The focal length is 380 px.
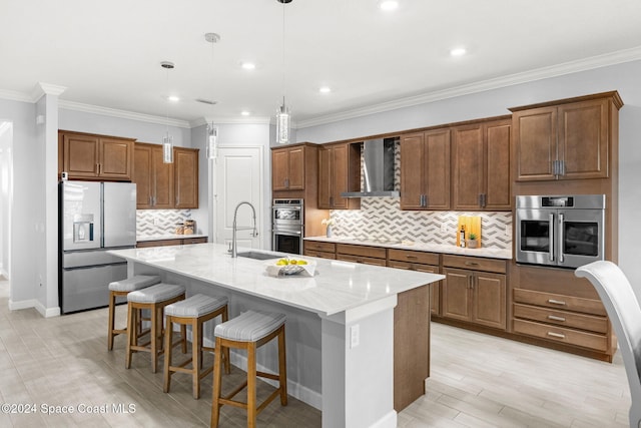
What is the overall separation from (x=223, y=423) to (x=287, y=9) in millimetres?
2947

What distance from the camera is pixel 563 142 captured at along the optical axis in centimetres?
355

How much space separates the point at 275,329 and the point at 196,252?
179 cm

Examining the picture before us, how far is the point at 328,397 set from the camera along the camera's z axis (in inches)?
82.4

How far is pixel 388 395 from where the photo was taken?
236 cm

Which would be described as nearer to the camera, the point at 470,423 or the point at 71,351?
the point at 470,423

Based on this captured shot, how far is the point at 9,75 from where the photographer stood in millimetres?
4332

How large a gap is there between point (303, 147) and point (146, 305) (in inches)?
138

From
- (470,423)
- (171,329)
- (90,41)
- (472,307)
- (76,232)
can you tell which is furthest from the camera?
(76,232)

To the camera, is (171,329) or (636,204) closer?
(171,329)

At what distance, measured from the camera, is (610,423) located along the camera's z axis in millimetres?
2455

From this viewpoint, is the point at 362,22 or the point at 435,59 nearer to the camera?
the point at 362,22

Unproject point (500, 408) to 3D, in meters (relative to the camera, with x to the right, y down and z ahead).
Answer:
(1.25, 1.35, 2.64)

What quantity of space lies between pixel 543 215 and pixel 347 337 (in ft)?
8.76

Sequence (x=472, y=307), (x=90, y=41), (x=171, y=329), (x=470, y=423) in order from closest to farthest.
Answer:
(x=470, y=423)
(x=171, y=329)
(x=90, y=41)
(x=472, y=307)

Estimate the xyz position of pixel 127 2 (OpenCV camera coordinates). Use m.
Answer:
(-1.41, -1.55, 2.79)

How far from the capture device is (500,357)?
11.6ft

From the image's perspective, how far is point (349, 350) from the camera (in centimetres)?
204

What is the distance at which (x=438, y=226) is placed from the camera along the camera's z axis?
5043 millimetres

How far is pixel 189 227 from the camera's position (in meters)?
6.71

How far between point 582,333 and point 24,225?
664 cm

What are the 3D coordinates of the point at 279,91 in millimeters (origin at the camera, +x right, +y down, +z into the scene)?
(-534, -1608, 5000)

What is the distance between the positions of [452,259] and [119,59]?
163 inches
